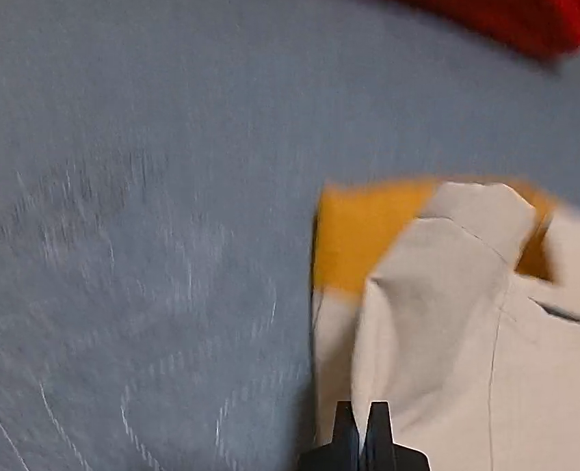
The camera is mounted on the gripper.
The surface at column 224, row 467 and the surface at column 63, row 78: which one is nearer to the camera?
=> the surface at column 224, row 467
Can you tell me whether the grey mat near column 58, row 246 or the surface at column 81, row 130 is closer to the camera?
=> the grey mat near column 58, row 246
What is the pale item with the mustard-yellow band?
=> It is a piece of cream-coloured cloth, partly folded over.
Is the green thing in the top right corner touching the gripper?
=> The thing in the top right corner is red, not green, and it isn't touching the gripper.
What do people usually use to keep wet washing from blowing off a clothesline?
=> Clothes pegs
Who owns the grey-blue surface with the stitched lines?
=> I can't tell from the photo who owns it.
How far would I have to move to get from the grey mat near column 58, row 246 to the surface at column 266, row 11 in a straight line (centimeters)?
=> approx. 39.5 cm
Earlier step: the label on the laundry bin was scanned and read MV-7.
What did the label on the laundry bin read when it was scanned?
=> The laundry bin's label read MV-7.
